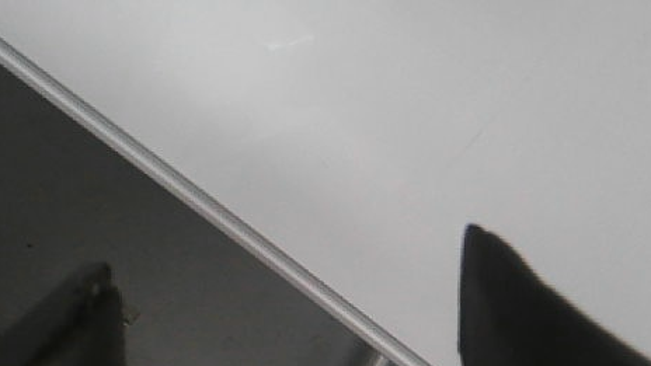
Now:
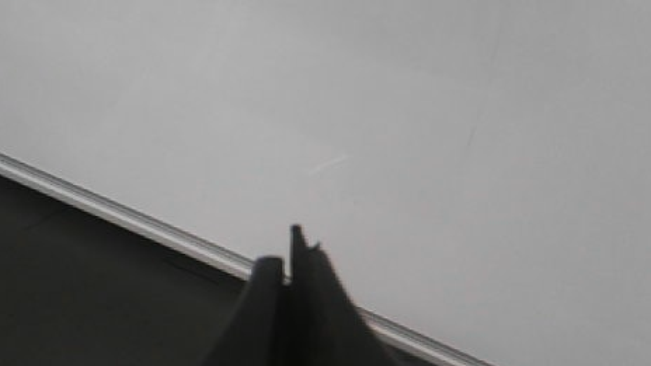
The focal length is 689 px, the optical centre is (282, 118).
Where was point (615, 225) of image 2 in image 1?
[593, 277]
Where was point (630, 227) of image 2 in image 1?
[608, 285]
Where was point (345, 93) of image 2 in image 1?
[353, 55]
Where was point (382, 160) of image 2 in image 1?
[370, 137]
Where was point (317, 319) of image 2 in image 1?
on the gripper
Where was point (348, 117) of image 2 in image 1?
[348, 81]
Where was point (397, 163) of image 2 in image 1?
[386, 146]
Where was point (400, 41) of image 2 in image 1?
[439, 20]
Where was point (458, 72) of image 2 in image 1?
[492, 76]
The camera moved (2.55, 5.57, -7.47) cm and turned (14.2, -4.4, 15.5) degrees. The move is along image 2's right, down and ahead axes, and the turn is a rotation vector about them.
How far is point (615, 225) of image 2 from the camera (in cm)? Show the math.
In image 1: (593, 277)
Lens distortion: small
Without the rotation = (593, 277) rotated by (-14.2, 4.4, -15.5) degrees = (747, 369)
Parallax in y = 369 − 225 = 144 px
Pixels from centre = 369 − 118 = 251 px
Depth = (focal length × move down − pixels from centre × move ahead) / parallax = (689 × 5.57 − 251 × (-7.47)) / 144 = (3837.73 − (-1874.97)) / 144 = 5712.7 / 144 = 39.7 cm
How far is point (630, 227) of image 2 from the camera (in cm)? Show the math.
In image 1: (608, 285)
Lens distortion: small
Without the rotation = (608, 285) rotated by (-14.2, 4.4, -15.5) degrees = (768, 374)
Parallax in y = 374 − 227 = 147 px
Pixels from centre = 374 − 118 = 256 px
Depth = (focal length × move down − pixels from centre × move ahead) / parallax = (689 × 5.57 − 256 × (-7.47)) / 147 = (3837.73 − (-1912.32)) / 147 = 5750.05 / 147 = 39.1 cm
